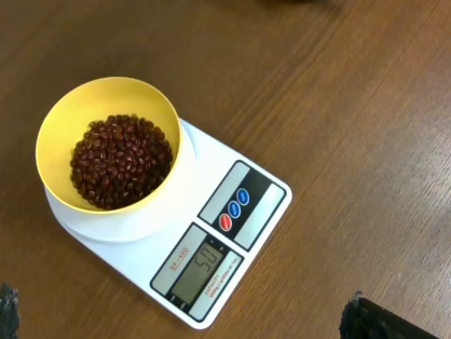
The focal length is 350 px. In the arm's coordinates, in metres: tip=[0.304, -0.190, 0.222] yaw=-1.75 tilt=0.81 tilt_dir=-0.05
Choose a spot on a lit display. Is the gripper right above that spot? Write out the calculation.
Lit display: at (204, 263)
Spot straight below the gripper: (216, 315)
Offset right in the picture ≈ -0.010 m
Offset up in the picture ≈ 0.042 m
Picture right, in the arm's axes = (cos(yaw), sin(yaw)) = (cos(-1.75), sin(-1.75)) = (-0.178, -0.984)
Picture up, in the arm's axes = (-sin(yaw), cos(yaw)) = (0.984, -0.178)
Move = offset right · picture right + offset up · picture up = -0.010 · (-0.178, -0.984) + 0.042 · (0.984, -0.178) = (0.043, 0.002) m
New position = tip + move = (0.304, -0.190) + (0.043, 0.002) = (0.347, -0.188) m
Length of the move = √(0.043² + 0.002²) = 0.043 m
Lined up (within 0.02 m)? 0.043 ≥ 0.02, so no
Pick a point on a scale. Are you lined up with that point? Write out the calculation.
Scale: at (264, 180)
Spot straight below the gripper: (216, 315)
Offset right in the picture ≈ 0.047 m
Offset up in the picture ≈ 0.118 m
Picture right, in the arm's axes = (cos(yaw), sin(yaw)) = (cos(-1.75), sin(-1.75)) = (-0.178, -0.984)
Picture up, in the arm's axes = (-sin(yaw), cos(yaw)) = (0.984, -0.178)
Move = offset right · picture right + offset up · picture up = 0.047 · (-0.178, -0.984) + 0.118 · (0.984, -0.178) = (0.108, -0.067) m
New position = tip + move = (0.304, -0.190) + (0.108, -0.067) = (0.412, -0.257) m
Length of the move = √(0.108² + (-0.067)²) = 0.127 m
Lined up (within 0.02 m)? 0.127 ≥ 0.02, so no
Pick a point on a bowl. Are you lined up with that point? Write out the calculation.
Bowl: at (59, 111)
Spot straight below the gripper: (216, 315)
Offset right in the picture ≈ -0.127 m
Offset up in the picture ≈ 0.162 m
Picture right, in the arm's axes = (cos(yaw), sin(yaw)) = (cos(-1.75), sin(-1.75)) = (-0.178, -0.984)
Picture up, in the arm's axes = (-sin(yaw), cos(yaw)) = (0.984, -0.178)
Move = offset right · picture right + offset up · picture up = -0.127 · (-0.178, -0.984) + 0.162 · (0.984, -0.178) = (0.182, 0.096) m
New position = tip + move = (0.304, -0.190) + (0.182, 0.096) = (0.486, -0.094) m
Length of the move = √(0.182² + 0.096²) = 0.206 m
Lined up (within 0.02 m)? 0.206 ≥ 0.02, so no
